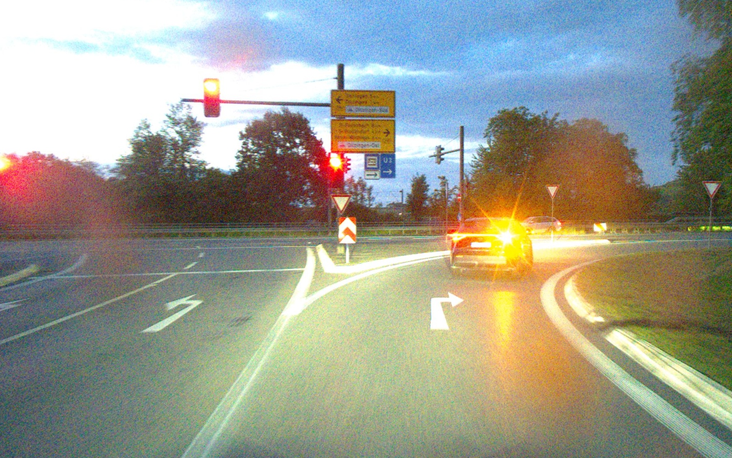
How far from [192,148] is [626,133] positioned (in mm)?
46513

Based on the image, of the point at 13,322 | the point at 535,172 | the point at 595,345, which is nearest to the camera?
the point at 595,345

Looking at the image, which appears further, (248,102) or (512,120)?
(512,120)

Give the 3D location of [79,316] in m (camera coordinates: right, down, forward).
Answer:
(-4.98, 1.44, 11.79)

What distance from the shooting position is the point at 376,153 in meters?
28.0

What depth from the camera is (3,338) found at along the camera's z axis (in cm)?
975

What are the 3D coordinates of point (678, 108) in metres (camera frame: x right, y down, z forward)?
(7.79, -2.85, 16.57)

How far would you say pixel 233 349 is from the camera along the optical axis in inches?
326

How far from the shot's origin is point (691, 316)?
36.7 ft

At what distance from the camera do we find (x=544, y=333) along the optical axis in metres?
9.59

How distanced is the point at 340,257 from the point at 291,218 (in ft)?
135

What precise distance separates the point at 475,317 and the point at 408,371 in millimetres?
4082

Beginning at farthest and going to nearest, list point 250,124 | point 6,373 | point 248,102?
point 250,124
point 248,102
point 6,373

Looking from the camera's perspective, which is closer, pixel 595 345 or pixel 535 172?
pixel 595 345

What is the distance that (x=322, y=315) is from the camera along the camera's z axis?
10980mm

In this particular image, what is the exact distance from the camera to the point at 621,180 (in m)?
74.1

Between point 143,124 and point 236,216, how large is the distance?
41.3ft

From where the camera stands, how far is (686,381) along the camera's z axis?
6536mm

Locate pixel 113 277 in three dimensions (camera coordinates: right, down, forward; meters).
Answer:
(-7.29, 1.33, 19.60)

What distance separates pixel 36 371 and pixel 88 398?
5.18ft

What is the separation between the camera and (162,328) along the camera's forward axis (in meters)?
10.2

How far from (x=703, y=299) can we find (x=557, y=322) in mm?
5289
